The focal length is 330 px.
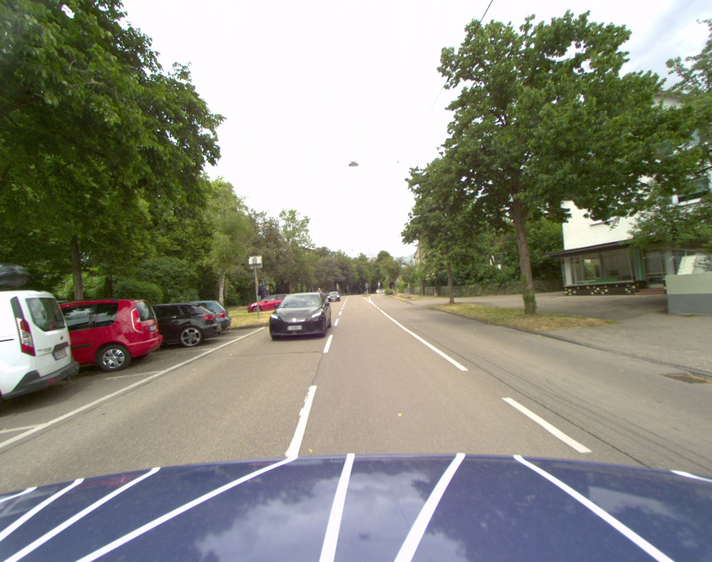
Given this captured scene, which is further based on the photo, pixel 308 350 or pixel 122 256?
pixel 122 256

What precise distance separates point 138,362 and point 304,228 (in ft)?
163

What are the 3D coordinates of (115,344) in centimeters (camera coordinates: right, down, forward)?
(-534, 139, 688)

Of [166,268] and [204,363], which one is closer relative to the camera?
[204,363]

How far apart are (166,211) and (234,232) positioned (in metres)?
11.6

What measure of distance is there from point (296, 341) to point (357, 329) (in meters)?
3.28

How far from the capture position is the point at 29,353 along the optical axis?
458 cm

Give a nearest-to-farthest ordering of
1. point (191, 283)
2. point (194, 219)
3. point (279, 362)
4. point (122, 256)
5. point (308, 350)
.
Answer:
1. point (279, 362)
2. point (308, 350)
3. point (122, 256)
4. point (191, 283)
5. point (194, 219)

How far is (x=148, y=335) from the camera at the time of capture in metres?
7.73

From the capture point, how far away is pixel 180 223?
31.2 meters

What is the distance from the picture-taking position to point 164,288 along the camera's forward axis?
1047 inches

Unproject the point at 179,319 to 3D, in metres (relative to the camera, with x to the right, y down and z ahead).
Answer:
(-5.59, 1.21, 9.81)

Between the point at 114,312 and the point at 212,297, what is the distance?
1183 inches

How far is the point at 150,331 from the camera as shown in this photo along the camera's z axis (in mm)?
7806

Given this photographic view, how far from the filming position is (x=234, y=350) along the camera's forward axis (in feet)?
31.8

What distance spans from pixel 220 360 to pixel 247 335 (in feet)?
15.5

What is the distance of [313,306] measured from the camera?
1163 cm

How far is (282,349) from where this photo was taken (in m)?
9.35

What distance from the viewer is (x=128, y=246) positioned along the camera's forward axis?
19.4m

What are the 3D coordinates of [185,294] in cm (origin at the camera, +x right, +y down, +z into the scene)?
(-1585, 130, 2901)

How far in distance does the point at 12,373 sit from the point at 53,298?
43301mm

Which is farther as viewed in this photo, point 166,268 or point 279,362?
point 166,268

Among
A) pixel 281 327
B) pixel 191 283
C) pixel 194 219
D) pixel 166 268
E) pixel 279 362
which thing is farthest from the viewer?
pixel 194 219
